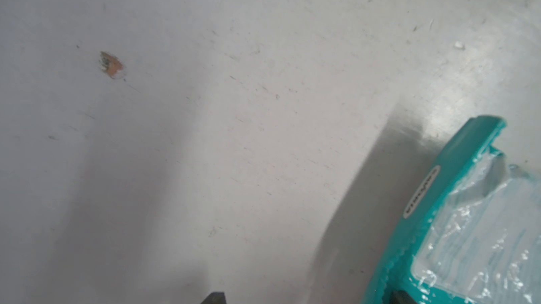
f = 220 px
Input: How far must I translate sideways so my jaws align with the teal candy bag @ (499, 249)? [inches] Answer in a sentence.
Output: For the fingers to line up with the teal candy bag @ (499, 249), the hand should shift 3.2 inches to the right.
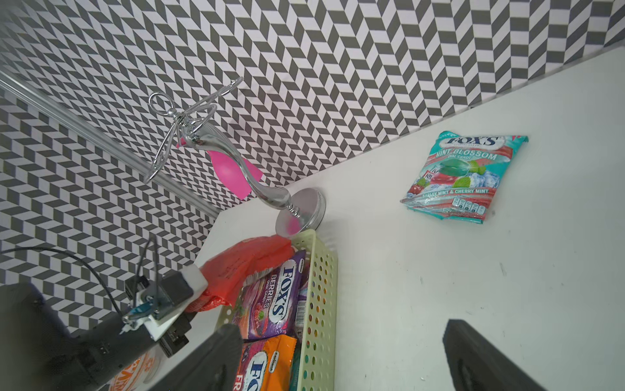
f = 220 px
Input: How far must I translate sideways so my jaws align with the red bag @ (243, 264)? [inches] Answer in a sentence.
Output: For the fingers to line up with the red bag @ (243, 264), the hand should shift 4.8 inches to the left.
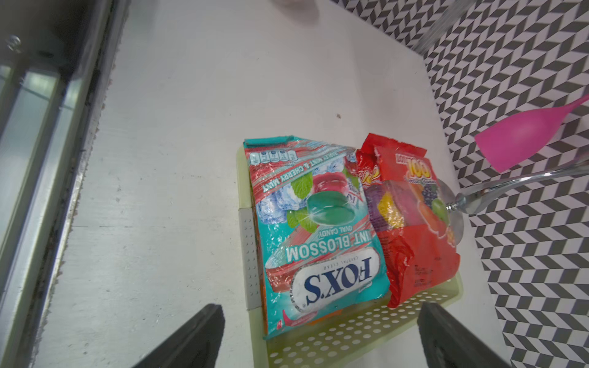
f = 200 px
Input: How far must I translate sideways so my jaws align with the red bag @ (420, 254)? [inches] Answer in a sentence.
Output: For the fingers to line up with the red bag @ (420, 254), the hand should shift 4.9 inches to the right.
